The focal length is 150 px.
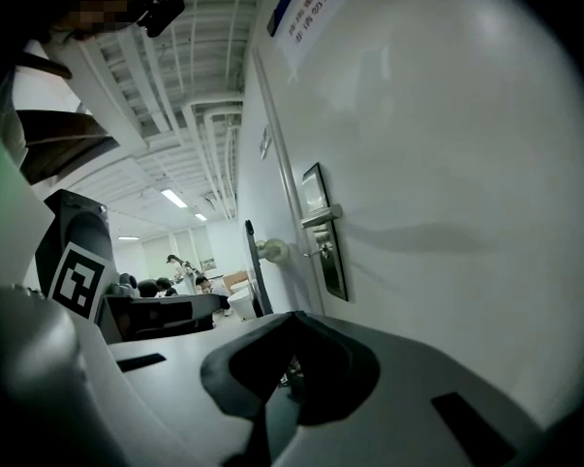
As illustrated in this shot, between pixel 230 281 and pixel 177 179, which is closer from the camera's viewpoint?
pixel 177 179

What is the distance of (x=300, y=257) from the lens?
587 millimetres

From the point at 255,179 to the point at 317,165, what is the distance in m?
0.871

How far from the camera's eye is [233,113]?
1124mm

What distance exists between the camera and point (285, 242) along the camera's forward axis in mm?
715

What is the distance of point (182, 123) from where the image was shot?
1065 mm

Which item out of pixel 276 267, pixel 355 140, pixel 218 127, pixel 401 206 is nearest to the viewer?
pixel 401 206

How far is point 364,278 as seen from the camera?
0.255 meters

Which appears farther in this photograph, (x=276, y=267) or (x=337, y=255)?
(x=276, y=267)

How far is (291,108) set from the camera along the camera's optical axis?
13.48 inches

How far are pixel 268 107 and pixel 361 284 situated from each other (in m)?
0.665

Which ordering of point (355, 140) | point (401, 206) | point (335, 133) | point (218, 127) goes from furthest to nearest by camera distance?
point (218, 127), point (335, 133), point (355, 140), point (401, 206)

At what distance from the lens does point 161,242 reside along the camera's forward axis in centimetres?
455.6

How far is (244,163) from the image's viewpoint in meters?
1.389

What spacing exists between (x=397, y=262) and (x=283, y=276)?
827mm

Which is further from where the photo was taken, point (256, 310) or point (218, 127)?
point (218, 127)

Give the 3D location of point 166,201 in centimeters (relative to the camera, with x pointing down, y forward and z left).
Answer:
(-78.3, 278.9, 292.7)

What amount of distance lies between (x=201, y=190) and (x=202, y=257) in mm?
3145

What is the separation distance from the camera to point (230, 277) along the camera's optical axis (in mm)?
3092

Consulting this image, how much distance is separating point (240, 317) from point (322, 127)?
8.409 feet

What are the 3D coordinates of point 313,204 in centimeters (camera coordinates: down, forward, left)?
(-7.0, 34.9, -5.1)

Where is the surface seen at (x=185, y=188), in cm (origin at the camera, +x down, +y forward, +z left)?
(-94.4, 259.5, 219.1)

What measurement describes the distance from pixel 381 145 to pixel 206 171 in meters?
2.391
